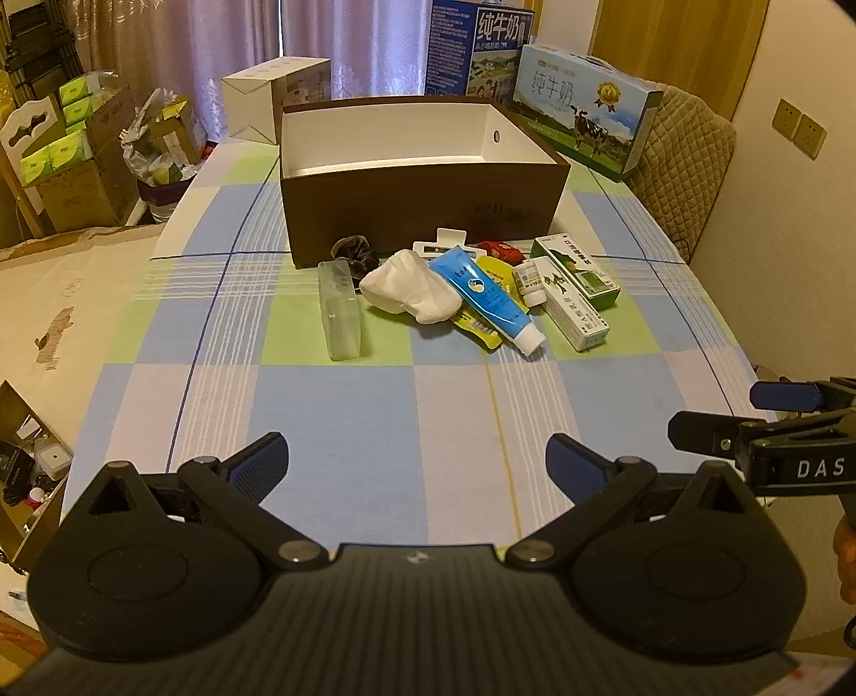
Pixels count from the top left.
1. Suppose the blue tube and the brown box located at x=390, y=170 traded containers that were each made to measure. Which would end up with spare room, the brown box located at x=390, y=170 or the blue tube?
the blue tube
2. From a fixed spot the same distance from both, which of the brown box located at x=390, y=170 or the blue tube would need less zoom to fill the frame?
the brown box
3. Would pulling the white box located at x=257, y=92 to the left bring it closer to the centre of the photo?
no
